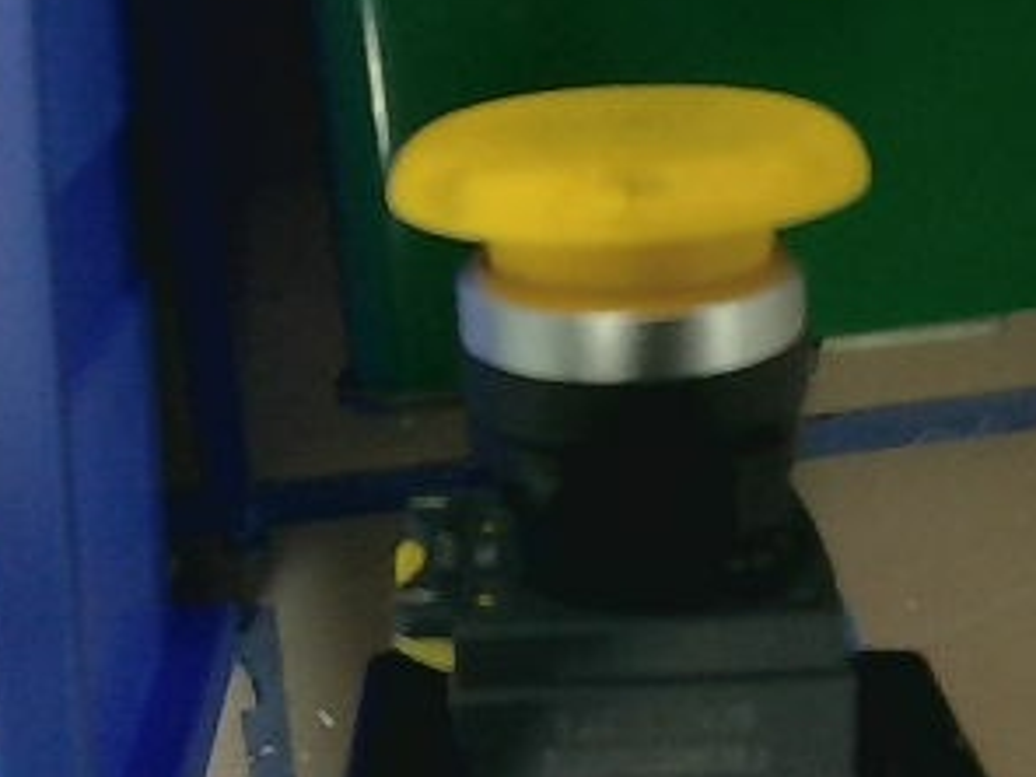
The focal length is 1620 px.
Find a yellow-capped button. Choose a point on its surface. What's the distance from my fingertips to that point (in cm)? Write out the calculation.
Where the fingertips would meet: at (643, 756), depth ≈ 16.0 cm
Yellow-capped button: at (603, 194), depth ≈ 14.3 cm
Forward = object depth - fingertip depth = 14.3 - 16.0 = -1.7 cm
Right of the fingertips ≈ -0.5 cm
Down from the fingertips ≈ -5.6 cm
Straight-line distance = √(forward² + right² + down²) = √((-1.7)² + (-0.5)² + (-5.6)²) = 5.9 cm
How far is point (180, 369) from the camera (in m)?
0.314
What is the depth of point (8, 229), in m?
0.192
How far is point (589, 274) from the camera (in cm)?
14.6
